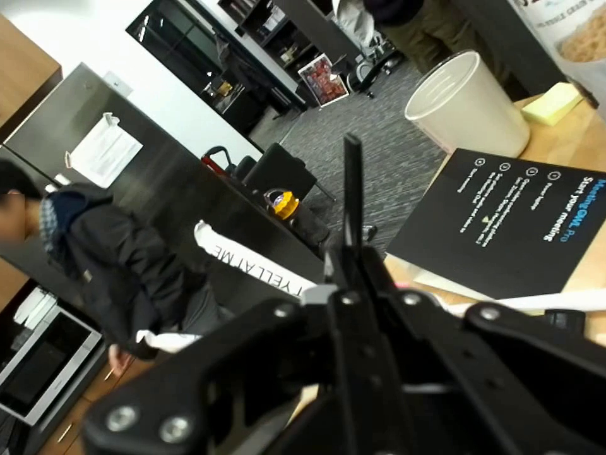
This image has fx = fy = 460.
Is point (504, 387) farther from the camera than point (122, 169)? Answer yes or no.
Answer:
no
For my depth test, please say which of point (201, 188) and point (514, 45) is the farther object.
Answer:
point (201, 188)
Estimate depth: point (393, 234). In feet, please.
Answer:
roughly 8.3 ft
